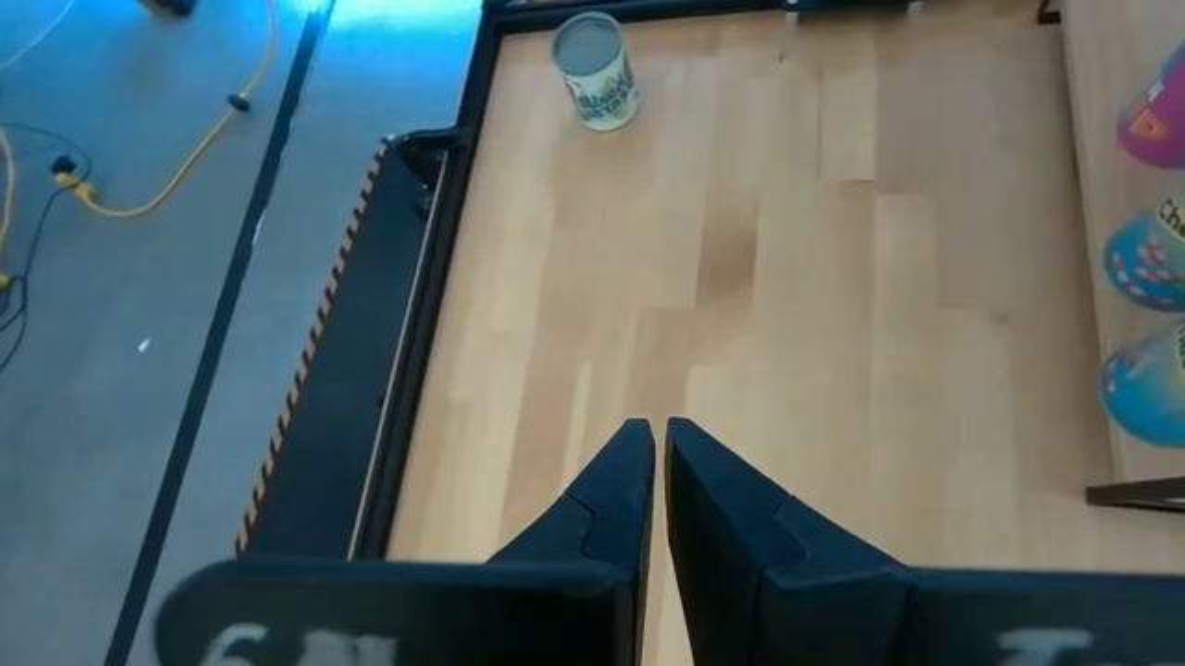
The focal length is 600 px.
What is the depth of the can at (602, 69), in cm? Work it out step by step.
Physical span ~ 5.8 cm
Edge pixels: (565, 82), (628, 61)
Span in the image = sqrt((628 - 565)**2 + (82 - 61)**2) = 66 px
Distance from the camera = focal length * physical span / span in the image = 600 * 5.8 / 66 = 52.7 cm
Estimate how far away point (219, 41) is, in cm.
222.7
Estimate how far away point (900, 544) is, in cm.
41.5
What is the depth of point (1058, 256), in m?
0.45
